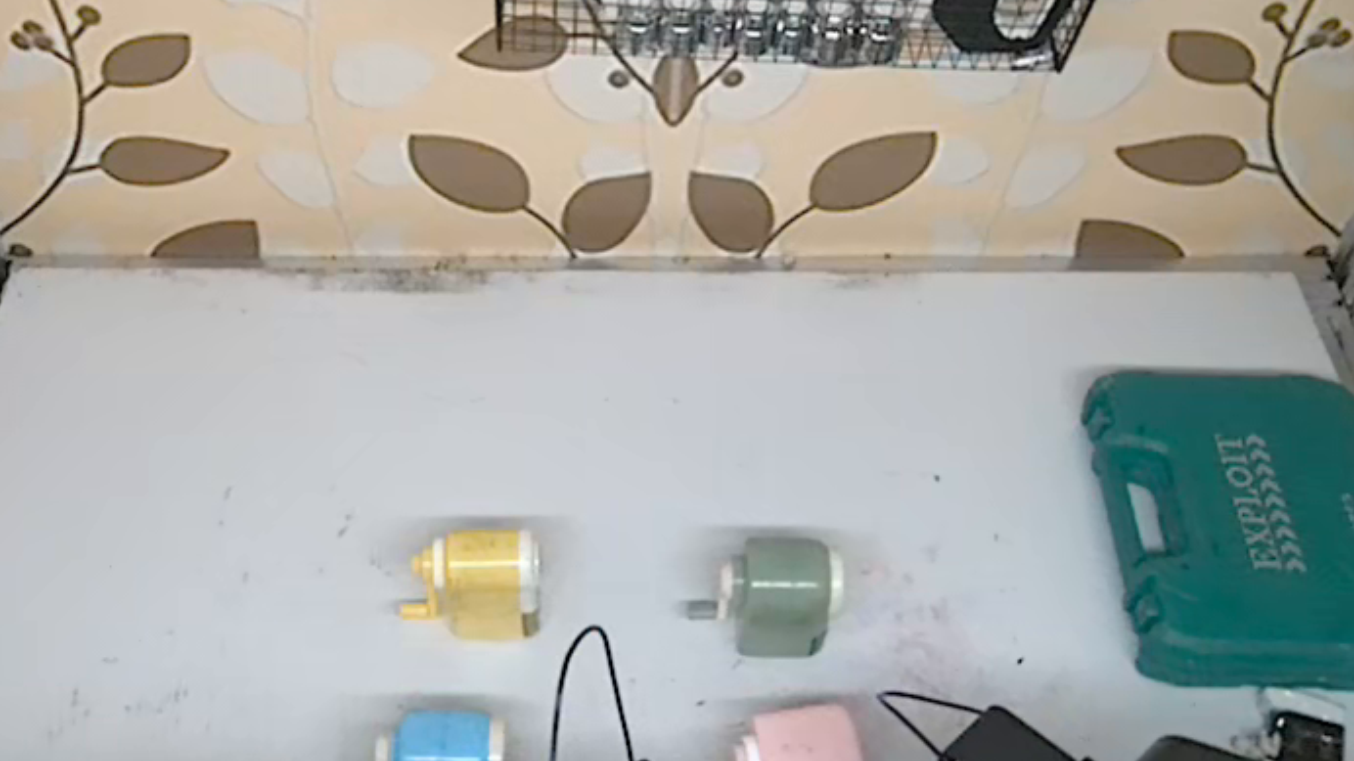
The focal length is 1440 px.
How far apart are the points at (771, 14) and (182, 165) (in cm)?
54.2
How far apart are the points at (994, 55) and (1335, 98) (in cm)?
38.9
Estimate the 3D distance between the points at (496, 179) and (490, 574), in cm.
38.7
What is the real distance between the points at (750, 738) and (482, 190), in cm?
53.5
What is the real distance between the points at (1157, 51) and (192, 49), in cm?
73.6
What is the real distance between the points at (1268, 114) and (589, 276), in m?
0.56
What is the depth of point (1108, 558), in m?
1.04
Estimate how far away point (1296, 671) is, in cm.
95.4
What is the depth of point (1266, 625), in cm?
96.0
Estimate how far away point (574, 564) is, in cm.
103.9
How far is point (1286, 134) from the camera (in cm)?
115.8
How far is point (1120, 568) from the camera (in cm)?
102.6
